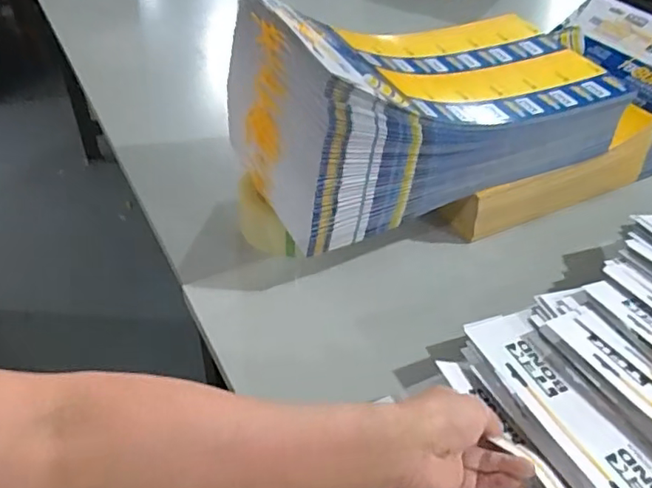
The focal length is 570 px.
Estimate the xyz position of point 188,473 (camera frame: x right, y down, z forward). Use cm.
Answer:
(-8.4, 14.0, 34.4)

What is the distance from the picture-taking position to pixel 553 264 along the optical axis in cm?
67.1

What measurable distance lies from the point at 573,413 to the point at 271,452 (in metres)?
0.263

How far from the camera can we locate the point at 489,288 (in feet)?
2.083

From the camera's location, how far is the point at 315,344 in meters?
0.581

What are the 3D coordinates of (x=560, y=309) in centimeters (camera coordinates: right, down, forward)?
(22.4, 6.3, 54.6)

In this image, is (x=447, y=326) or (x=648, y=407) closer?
(x=648, y=407)

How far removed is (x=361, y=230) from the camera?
604mm

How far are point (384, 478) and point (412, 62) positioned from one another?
48.9 cm

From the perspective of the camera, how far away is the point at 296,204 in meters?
0.592

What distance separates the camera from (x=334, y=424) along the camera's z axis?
375 mm

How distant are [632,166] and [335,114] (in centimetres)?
47.5

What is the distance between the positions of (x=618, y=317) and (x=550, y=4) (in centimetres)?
95.2

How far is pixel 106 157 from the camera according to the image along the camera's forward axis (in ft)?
6.537

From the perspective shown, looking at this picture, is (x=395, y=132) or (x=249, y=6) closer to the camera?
(x=395, y=132)

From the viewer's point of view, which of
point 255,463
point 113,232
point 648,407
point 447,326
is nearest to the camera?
point 255,463

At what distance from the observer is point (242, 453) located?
13.84 inches

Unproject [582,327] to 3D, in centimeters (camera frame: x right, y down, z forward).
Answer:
(23.1, 7.6, 51.7)

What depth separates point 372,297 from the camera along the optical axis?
0.618m

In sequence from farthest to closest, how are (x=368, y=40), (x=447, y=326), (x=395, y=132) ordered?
(x=368, y=40) > (x=447, y=326) > (x=395, y=132)

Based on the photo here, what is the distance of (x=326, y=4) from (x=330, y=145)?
0.869 meters

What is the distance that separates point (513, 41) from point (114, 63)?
1.487 meters

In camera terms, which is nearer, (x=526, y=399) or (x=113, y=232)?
(x=526, y=399)
